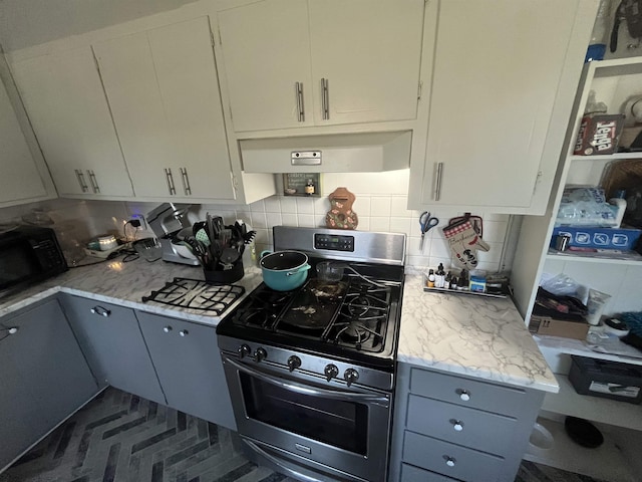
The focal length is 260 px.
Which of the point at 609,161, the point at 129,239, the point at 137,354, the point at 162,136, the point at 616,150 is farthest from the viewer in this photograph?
the point at 129,239

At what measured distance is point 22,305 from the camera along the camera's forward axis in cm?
139

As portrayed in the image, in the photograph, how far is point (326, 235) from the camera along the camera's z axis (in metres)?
1.47

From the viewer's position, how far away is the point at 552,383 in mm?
792

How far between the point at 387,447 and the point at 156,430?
4.96ft

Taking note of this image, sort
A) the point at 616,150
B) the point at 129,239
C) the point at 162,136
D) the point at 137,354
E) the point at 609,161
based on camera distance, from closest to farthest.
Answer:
the point at 616,150, the point at 609,161, the point at 162,136, the point at 137,354, the point at 129,239

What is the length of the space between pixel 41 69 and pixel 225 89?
3.77 feet

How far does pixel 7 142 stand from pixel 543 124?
102 inches

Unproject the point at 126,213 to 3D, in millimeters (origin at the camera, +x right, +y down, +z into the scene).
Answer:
(-1513, -215, 2012)

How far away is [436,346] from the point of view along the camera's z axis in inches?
37.7

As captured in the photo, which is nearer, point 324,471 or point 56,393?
point 324,471

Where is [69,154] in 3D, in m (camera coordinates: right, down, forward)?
(-1.50, -0.52, 1.54)

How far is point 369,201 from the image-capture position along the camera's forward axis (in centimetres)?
140

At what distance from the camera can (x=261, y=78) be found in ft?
3.45

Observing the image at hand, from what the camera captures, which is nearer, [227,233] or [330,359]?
[330,359]

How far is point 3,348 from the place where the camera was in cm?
135

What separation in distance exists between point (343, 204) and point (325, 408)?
3.18ft

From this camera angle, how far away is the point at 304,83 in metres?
1.01

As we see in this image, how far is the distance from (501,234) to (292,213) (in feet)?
3.65

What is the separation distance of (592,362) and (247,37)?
7.08 feet

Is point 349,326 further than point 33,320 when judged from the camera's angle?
No

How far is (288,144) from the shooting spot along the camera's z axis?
1075 millimetres

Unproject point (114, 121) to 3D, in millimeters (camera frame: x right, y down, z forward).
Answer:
(-1087, -632, 1360)
